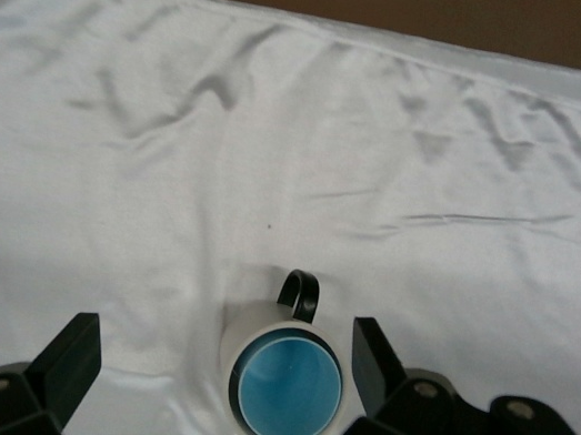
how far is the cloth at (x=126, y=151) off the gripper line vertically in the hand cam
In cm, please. 6.2 centimeters up
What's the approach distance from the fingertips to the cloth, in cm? 22.8 centimeters
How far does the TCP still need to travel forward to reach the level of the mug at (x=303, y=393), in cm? 15.9 centimeters
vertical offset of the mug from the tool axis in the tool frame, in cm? 12.3 centimeters down
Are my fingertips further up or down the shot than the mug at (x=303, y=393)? Up
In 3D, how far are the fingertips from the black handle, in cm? 17.9 centimeters
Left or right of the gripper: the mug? Right
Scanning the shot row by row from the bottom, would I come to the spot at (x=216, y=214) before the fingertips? No
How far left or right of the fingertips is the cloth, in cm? 10.5 centimeters left
